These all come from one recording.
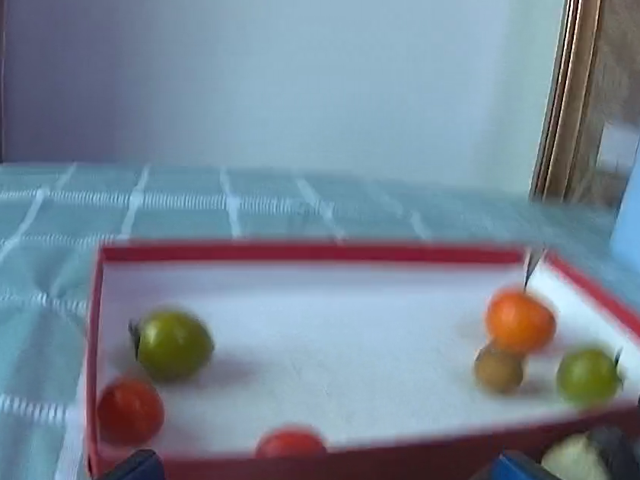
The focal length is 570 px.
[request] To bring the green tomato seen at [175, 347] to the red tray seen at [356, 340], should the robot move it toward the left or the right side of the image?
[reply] Right
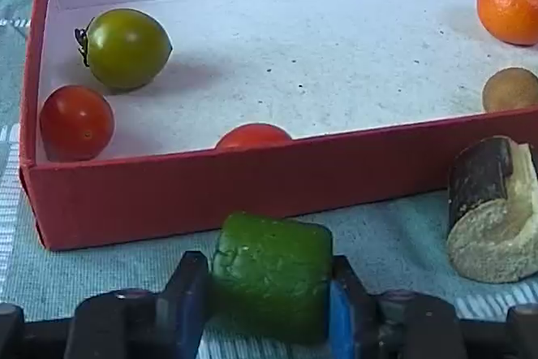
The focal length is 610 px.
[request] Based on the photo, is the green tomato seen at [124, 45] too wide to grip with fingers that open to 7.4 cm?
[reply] Nope
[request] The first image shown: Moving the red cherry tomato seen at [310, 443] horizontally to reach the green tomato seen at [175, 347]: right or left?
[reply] Left
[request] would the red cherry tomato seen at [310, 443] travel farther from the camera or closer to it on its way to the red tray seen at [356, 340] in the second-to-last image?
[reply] Farther
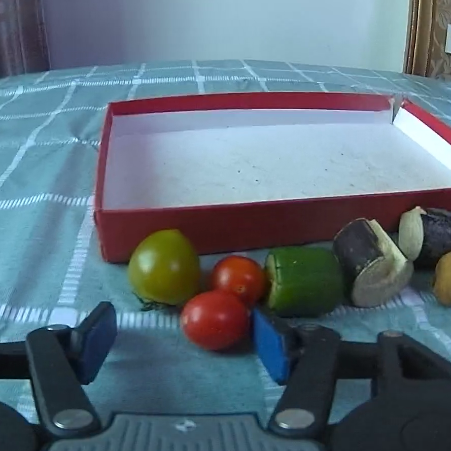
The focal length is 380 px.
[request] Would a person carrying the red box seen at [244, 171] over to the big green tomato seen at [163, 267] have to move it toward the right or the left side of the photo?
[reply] Left
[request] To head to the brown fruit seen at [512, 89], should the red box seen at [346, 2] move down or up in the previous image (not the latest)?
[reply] Down
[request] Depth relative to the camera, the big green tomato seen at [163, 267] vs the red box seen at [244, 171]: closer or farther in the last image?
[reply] Closer
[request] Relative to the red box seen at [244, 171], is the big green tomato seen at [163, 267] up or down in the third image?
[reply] Down
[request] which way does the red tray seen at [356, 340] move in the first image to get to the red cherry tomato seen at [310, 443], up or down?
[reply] Down
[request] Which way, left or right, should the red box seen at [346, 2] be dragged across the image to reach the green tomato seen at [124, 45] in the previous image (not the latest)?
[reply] Left
